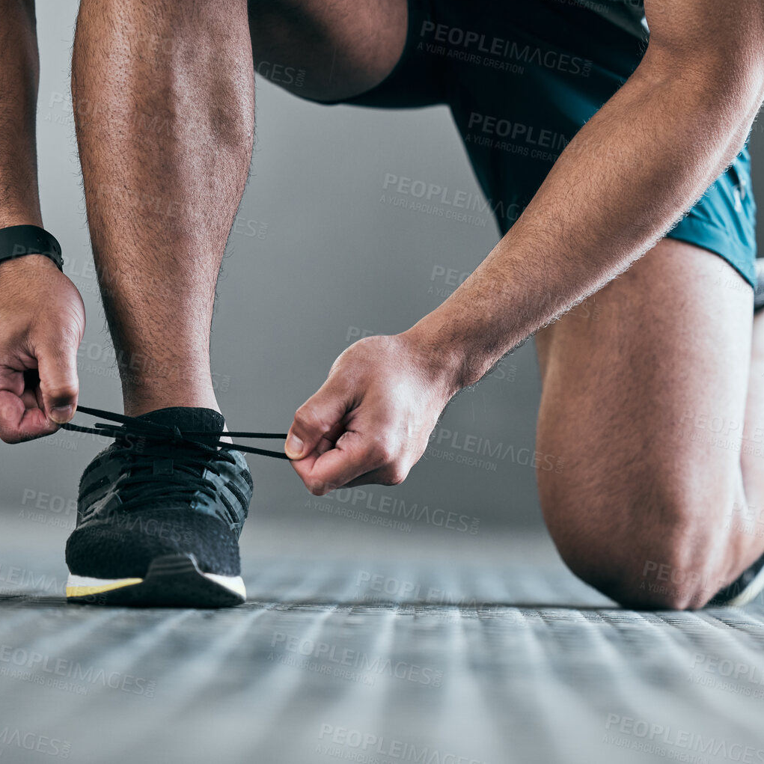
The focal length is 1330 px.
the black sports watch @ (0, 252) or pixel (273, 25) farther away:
pixel (273, 25)
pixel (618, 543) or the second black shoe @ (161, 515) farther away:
pixel (618, 543)
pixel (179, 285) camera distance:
77 cm
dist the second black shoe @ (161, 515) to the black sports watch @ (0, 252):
18 cm
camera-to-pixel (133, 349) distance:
75 cm
